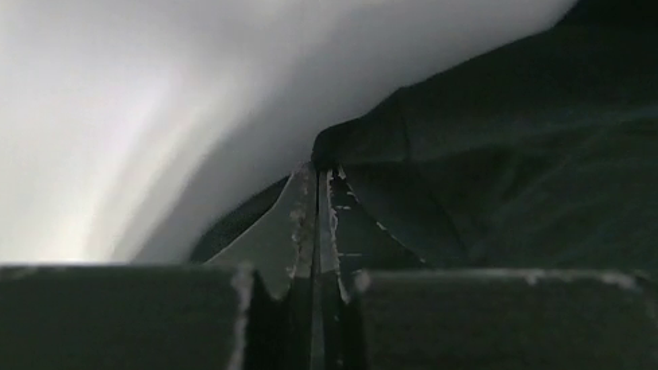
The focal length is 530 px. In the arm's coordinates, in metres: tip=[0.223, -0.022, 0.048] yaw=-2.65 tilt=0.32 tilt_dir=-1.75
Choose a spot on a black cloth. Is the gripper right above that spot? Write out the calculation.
Black cloth: at (534, 150)
Where the gripper would land: (296, 104)
Error right in the picture ≈ 0.093 m
Error up in the picture ≈ -0.033 m
Picture right, in the arm's axes = (cos(yaw), sin(yaw)) = (cos(-2.65), sin(-2.65)) = (-0.882, -0.472)
Picture up, in the arm's axes = (-sin(yaw), cos(yaw)) = (0.472, -0.882)
Move = error right · picture right + error up · picture up = 0.093 · (-0.882, -0.472) + (-0.033) · (0.472, -0.882) = (-0.098, -0.015) m
Goal = tip + move = (0.223, -0.022) + (-0.098, -0.015) = (0.125, -0.037) m
Distance to move = √((-0.098)² + (-0.015)²) = 0.099 m
Lined up (within 0.02 m)? 0.099 ≥ 0.02, so no
